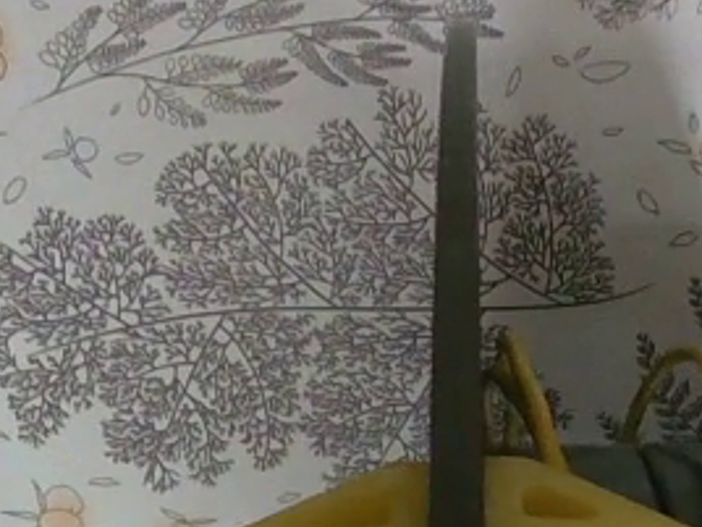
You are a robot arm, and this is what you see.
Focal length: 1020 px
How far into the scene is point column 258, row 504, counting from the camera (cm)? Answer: 26.1 centimetres
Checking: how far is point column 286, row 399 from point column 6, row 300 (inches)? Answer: 2.9 inches
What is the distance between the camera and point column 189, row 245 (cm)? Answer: 25.0 centimetres
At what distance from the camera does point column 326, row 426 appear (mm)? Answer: 254 millimetres
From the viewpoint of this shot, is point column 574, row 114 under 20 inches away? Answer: yes
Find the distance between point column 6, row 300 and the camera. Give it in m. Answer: 0.258 metres
